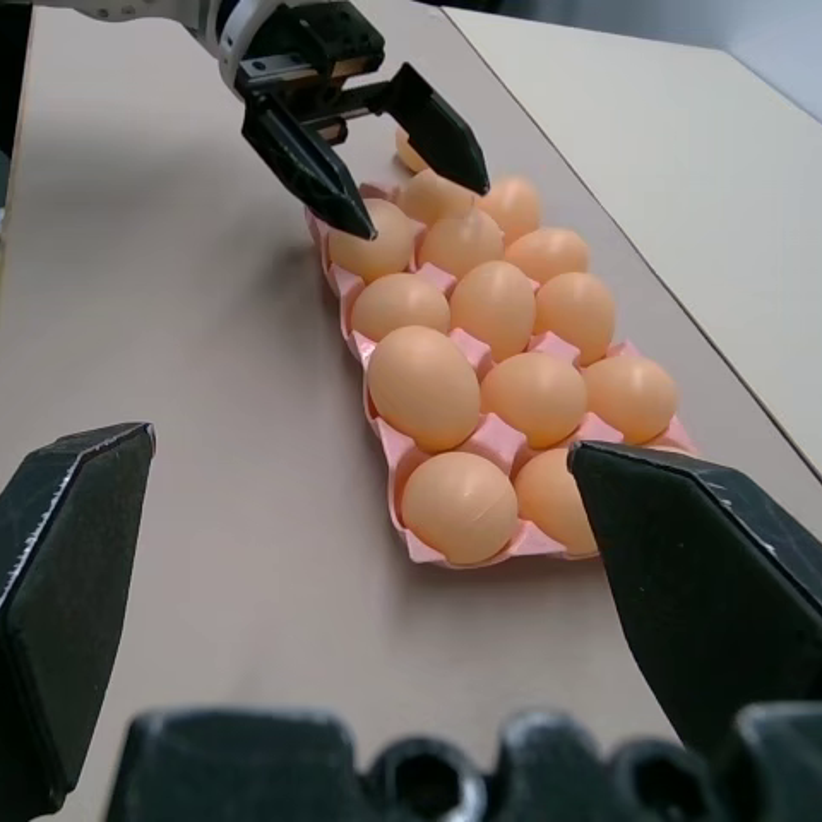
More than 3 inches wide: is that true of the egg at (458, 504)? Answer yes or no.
no

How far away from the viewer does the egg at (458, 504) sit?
8.8 inches

